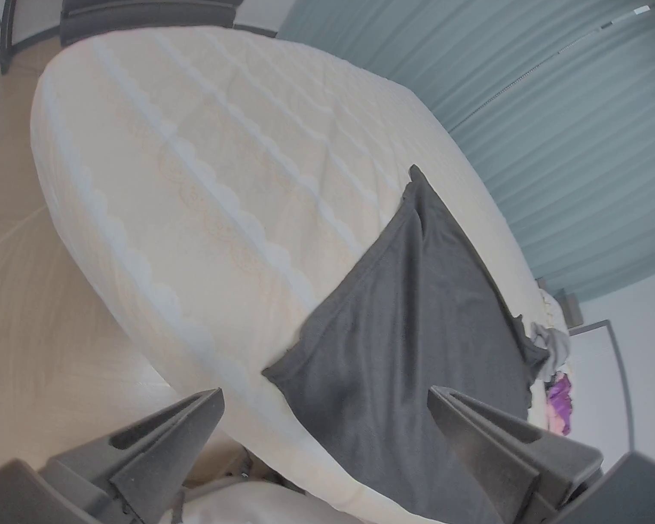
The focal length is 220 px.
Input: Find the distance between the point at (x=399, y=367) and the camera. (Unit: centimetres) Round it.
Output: 17
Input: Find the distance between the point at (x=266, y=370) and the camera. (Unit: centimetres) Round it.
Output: 12
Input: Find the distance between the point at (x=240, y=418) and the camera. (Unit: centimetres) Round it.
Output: 11
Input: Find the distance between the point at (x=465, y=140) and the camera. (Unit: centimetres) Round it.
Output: 124
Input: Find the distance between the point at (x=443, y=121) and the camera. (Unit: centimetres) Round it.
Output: 125
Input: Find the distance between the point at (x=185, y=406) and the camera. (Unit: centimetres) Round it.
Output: 6
